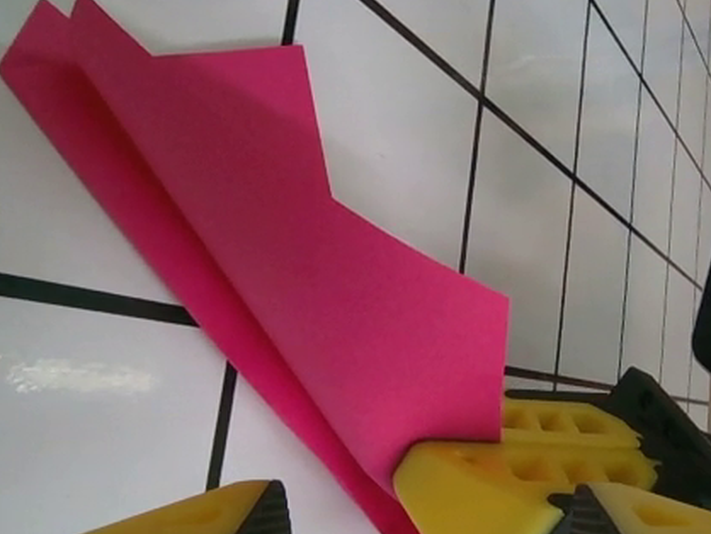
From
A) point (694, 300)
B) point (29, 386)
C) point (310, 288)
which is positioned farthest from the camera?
point (694, 300)

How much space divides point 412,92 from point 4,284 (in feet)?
0.448

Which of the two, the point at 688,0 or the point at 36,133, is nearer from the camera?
the point at 36,133

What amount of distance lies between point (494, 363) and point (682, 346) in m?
0.439

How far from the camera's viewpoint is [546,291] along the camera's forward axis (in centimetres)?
30.3

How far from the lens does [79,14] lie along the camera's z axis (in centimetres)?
12.9

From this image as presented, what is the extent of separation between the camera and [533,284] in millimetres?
293

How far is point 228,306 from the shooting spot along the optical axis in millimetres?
156

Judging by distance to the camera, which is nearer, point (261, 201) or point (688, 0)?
point (261, 201)

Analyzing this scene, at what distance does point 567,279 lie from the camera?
324 mm

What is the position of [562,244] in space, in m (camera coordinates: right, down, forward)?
(0.100, -0.011, 0.317)

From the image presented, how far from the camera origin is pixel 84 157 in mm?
131

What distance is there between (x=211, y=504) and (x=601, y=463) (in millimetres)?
117

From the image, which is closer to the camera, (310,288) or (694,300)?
(310,288)

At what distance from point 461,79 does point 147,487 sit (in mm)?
170

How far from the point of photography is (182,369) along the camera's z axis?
0.150 m

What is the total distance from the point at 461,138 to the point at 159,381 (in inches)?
5.62

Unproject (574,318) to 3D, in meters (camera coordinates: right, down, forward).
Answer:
(0.110, 0.026, 0.331)

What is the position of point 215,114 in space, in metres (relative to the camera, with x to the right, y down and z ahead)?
(-0.028, -0.030, 0.138)

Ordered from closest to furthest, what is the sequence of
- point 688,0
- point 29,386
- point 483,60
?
point 29,386 → point 483,60 → point 688,0

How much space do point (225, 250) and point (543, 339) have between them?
19.8cm

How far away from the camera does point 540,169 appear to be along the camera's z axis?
0.296 meters

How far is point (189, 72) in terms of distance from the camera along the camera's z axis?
0.147 metres
